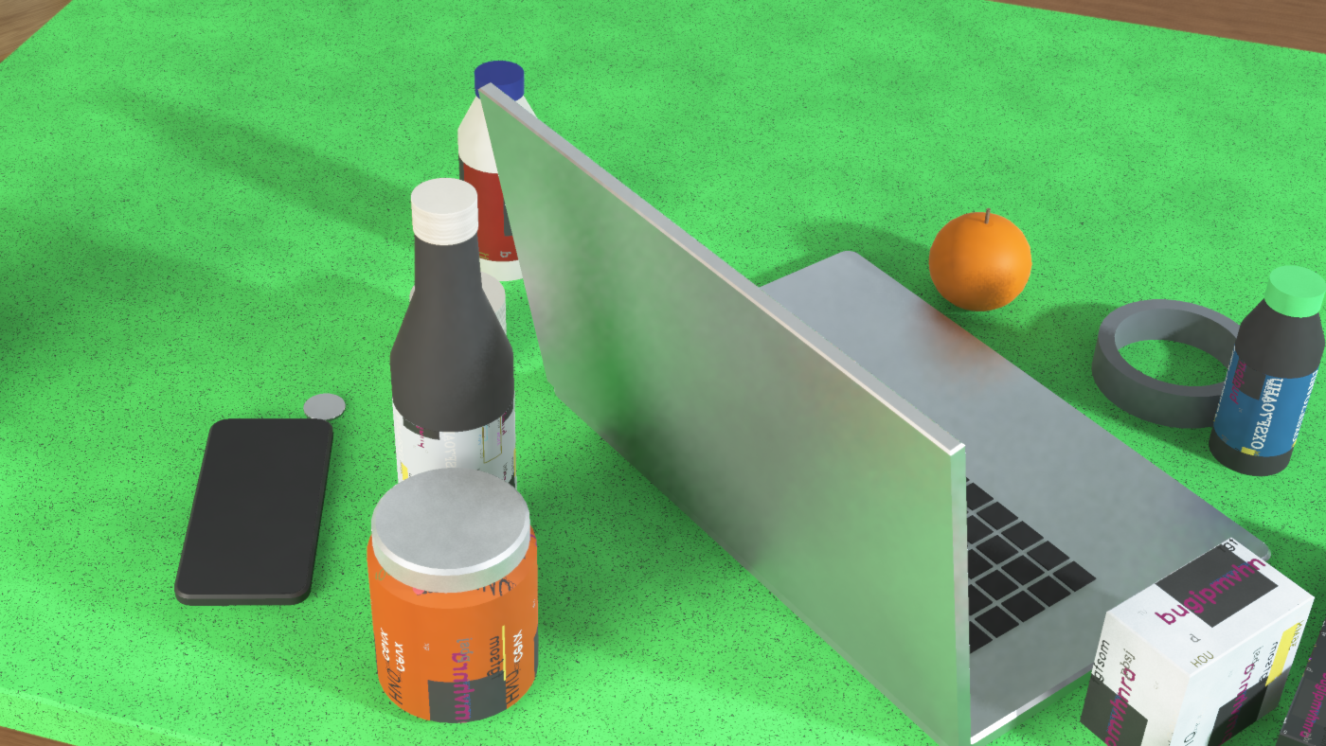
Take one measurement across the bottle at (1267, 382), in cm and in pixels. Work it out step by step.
Real size ≈ 12.5 cm
Edges: (1241, 472), (1303, 267)
Size in pixels = √((1303 − 1241)² + (472 − 267)²) = 214 px
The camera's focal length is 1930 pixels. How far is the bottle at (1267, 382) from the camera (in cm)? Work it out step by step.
Distance from the camera = focal length × real size ÷ size in pixels = 1930 × 12.5 ÷ 214 = 112.7 cm
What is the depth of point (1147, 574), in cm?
101.4
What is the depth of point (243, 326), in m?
1.18
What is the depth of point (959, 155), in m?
1.36
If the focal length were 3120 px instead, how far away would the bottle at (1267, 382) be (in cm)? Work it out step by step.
Distance from the camera = focal length × real size ÷ size in pixels = 3120 × 12.5 ÷ 214 = 182.2 cm
